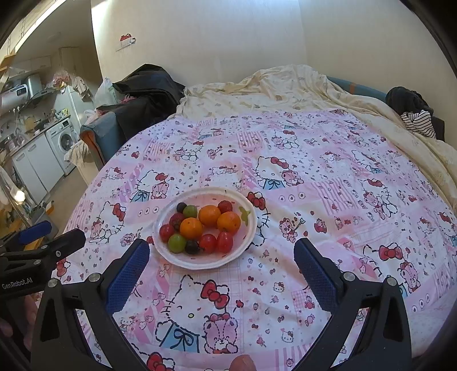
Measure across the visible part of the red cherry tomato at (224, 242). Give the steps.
Real span ~ 3.6 cm
Endpoints: (223, 252), (226, 231)
Apparent span = sqrt((226 - 223)**2 + (252 - 231)**2) = 21 px
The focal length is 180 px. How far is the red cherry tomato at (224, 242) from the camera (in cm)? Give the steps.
Distance from the camera = focal length * real span / apparent span = 180 * 3.6 / 21 = 30.9 cm
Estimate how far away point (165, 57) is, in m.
1.207
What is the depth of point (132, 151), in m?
0.539
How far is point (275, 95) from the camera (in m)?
1.107
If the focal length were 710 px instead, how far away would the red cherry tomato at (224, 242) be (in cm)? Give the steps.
Distance from the camera = focal length * real span / apparent span = 710 * 3.6 / 21 = 121.7 cm
